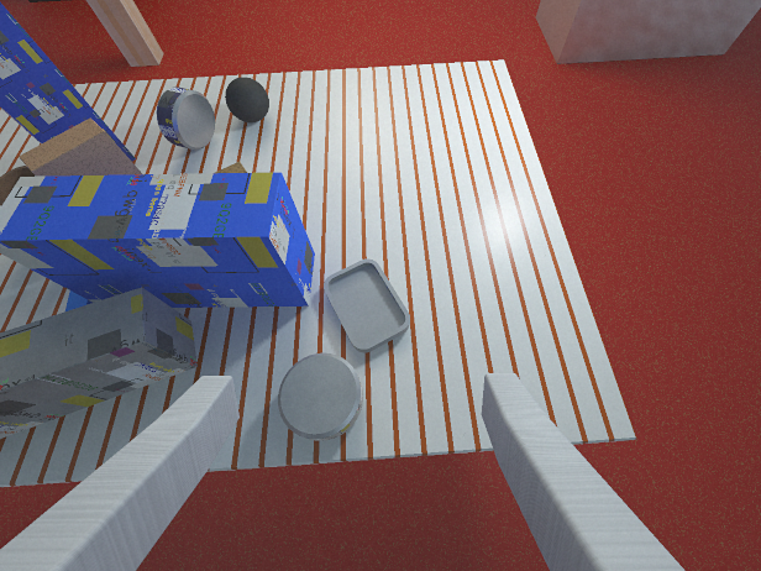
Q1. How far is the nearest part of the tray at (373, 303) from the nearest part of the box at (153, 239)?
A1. 0.019 meters

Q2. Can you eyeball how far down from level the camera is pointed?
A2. 63°

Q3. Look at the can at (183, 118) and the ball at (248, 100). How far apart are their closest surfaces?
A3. 0.023 meters

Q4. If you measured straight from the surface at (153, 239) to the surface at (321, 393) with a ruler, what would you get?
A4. 0.210 meters

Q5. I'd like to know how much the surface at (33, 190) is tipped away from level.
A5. 0°

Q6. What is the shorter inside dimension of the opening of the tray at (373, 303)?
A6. 0.065 meters

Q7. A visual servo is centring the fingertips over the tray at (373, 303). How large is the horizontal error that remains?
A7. 0.162 meters

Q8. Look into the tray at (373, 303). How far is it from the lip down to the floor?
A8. 0.008 meters

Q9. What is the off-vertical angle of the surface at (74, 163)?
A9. 0°

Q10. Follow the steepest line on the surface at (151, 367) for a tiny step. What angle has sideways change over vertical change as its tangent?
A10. 0°

